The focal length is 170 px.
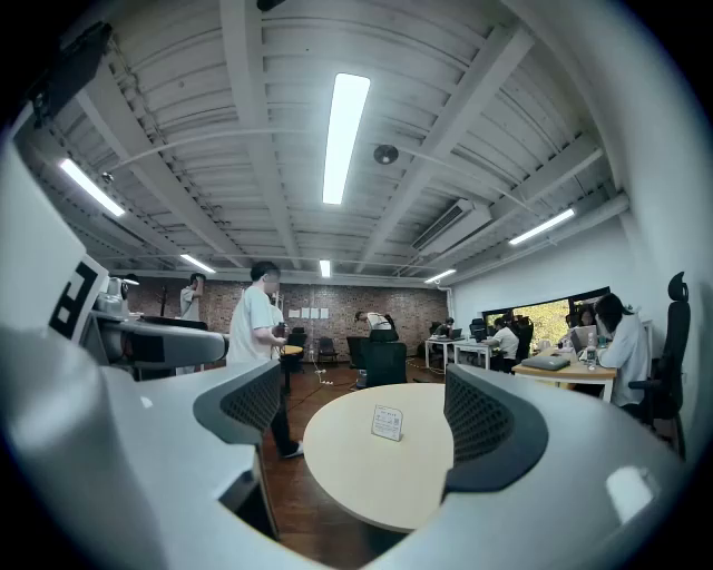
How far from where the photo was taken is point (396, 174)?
182.0cm

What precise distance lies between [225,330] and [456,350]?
226.29 inches

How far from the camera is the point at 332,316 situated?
4776mm

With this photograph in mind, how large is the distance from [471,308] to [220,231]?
22.244 ft

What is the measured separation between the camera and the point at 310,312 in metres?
4.666

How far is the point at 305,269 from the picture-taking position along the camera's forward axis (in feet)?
15.794

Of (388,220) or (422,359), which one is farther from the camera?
(422,359)

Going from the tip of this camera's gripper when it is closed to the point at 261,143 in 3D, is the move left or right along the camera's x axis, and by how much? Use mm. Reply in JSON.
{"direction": "left", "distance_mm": 883}

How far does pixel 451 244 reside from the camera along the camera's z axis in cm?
291.8

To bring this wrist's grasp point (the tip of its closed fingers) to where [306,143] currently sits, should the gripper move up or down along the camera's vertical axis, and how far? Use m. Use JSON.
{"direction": "up", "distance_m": 1.493}

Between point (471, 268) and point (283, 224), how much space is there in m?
4.506

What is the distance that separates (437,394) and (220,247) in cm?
409.9

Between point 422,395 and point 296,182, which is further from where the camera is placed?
point 296,182

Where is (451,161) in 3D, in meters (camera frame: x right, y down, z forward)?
(1.069, -1.408, 1.547)

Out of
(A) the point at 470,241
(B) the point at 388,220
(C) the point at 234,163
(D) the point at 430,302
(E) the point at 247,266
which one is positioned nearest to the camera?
(C) the point at 234,163

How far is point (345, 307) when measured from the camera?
4929 millimetres

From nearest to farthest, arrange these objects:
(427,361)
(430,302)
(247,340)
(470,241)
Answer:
(247,340) < (470,241) < (427,361) < (430,302)

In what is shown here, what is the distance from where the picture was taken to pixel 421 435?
46.9 cm

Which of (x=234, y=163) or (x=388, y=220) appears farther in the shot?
(x=388, y=220)

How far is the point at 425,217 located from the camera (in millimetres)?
2667

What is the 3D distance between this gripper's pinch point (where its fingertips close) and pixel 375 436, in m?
0.642

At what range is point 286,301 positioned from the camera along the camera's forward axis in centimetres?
459.2

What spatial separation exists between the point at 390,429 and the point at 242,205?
10.231 feet

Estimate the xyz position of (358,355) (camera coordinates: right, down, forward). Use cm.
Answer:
(-1.1, 119.5, 267.6)

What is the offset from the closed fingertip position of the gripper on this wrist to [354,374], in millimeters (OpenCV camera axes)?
(-81, 1928, 3311)

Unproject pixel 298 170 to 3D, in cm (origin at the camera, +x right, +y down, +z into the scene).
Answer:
(-72.8, -135.6, 173.3)

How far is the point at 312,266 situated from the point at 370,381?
3.769 m
